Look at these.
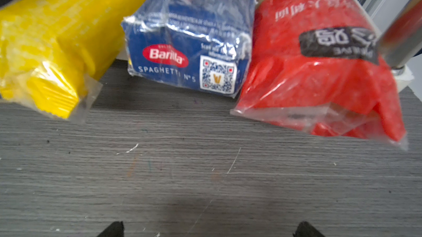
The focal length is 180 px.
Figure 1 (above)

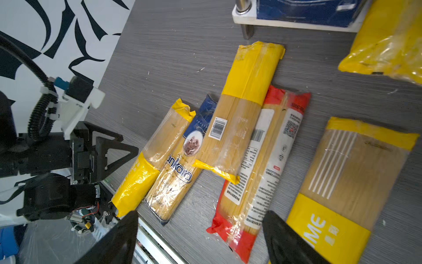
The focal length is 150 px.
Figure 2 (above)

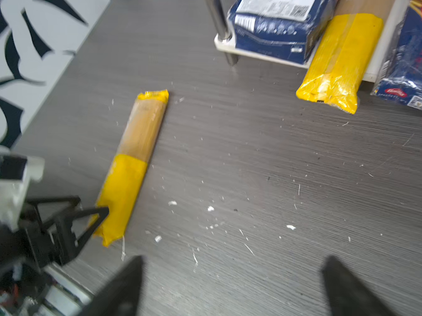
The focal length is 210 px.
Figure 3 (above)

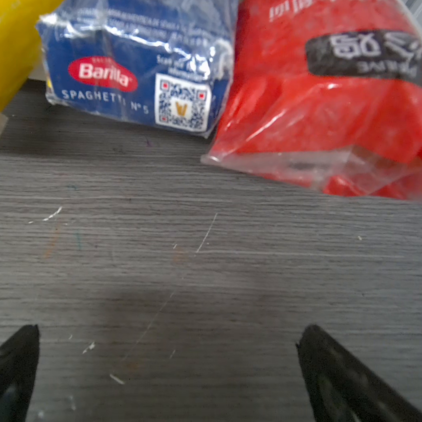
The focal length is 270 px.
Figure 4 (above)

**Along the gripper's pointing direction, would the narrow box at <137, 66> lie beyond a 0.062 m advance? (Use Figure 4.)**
nope

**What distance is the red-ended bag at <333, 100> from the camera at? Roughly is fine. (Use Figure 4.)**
Roughly 0.08 m.

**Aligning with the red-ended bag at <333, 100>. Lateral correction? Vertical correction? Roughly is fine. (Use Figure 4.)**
The offset is 0.05 m to the right and 0.07 m up.

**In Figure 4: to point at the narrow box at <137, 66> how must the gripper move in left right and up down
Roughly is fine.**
Roughly 0.01 m to the left and 0.08 m up.

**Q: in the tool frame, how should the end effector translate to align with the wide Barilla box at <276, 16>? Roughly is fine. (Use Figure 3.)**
0.07 m to the right and 0.11 m up, roughly.

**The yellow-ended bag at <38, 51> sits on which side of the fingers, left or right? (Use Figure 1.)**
It's left for the yellow-ended bag at <38, 51>.

